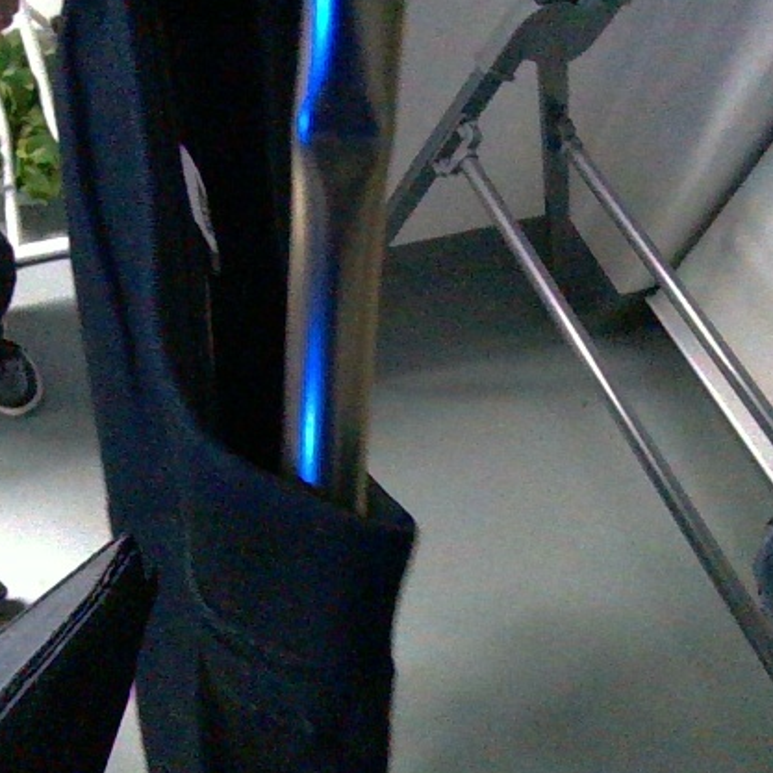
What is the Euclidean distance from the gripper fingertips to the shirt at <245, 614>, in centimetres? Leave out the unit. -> 2.6
